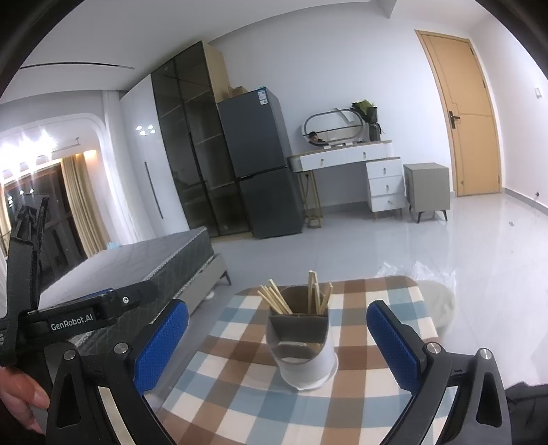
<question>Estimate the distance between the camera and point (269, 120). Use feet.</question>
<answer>Looking through the camera, point (269, 120) is about 5.7 feet away.</answer>
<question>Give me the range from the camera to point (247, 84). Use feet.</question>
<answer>In this image, the depth of point (247, 84) is roughly 6.9 feet.</answer>
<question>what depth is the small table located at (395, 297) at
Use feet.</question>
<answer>The photo places the small table located at (395, 297) at a depth of 1.6 feet.</answer>
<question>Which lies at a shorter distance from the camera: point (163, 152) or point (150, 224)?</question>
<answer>Comparing point (163, 152) with point (150, 224), the nearer to the camera is point (163, 152).</answer>
